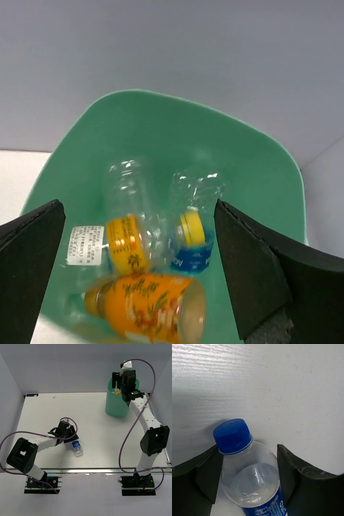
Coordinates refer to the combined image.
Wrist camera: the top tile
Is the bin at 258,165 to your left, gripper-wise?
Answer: no
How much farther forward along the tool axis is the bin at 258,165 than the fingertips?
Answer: around 10.5 centimetres
